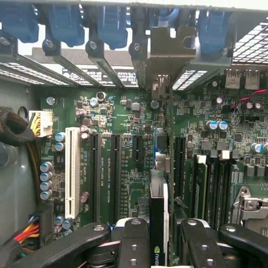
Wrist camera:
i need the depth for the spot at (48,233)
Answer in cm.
21.1 centimetres
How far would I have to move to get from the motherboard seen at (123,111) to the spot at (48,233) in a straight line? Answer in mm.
135 millimetres
